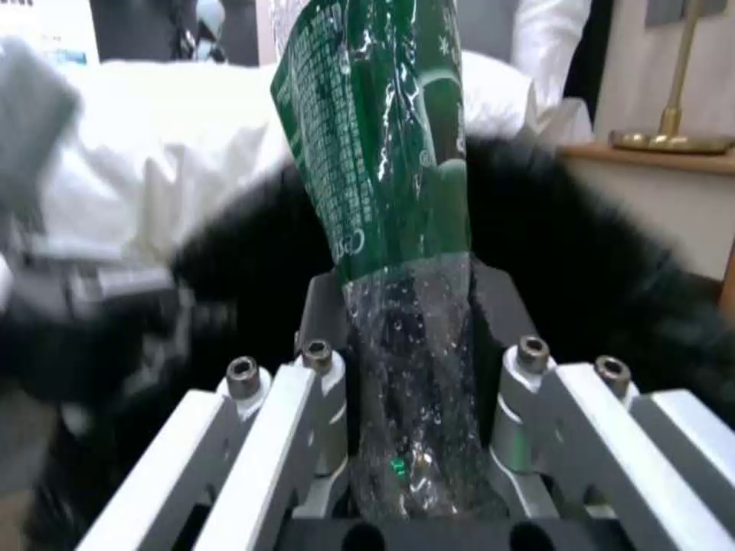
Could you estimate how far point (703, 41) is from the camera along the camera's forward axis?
95.8 cm

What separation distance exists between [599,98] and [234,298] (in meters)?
1.346

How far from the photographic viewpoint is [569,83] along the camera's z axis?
1152mm

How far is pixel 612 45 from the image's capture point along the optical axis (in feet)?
3.721

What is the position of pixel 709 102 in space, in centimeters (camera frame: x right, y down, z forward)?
(87.6, -33.4, 95.7)

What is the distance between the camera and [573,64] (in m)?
1.133

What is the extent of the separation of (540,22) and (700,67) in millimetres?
406

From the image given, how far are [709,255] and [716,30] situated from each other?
533 mm

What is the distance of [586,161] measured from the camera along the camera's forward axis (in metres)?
0.891

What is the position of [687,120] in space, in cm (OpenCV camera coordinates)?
(85.5, -31.2, 99.7)

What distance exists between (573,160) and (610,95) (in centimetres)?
40.2

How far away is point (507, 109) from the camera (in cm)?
76.2

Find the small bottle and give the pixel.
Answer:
(382, 154)

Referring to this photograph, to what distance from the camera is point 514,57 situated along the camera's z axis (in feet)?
3.486

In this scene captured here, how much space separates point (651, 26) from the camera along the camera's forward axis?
104.4 centimetres
